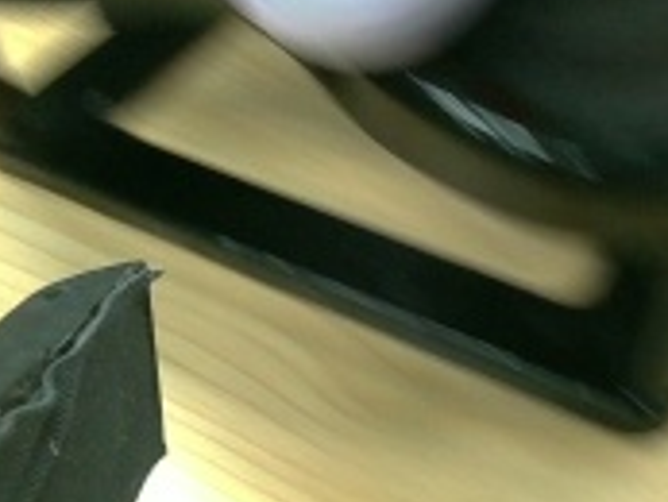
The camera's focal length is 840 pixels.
- depth of the point at (434, 241): 28.0 centimetres
- the point at (303, 334)/the point at (546, 67) closer to camera: the point at (546, 67)
- deeper of the point at (631, 144) and the point at (480, 233): the point at (480, 233)
- the point at (237, 349) distance from lens: 26.0 centimetres
- camera depth of the point at (334, 210): 29.4 centimetres
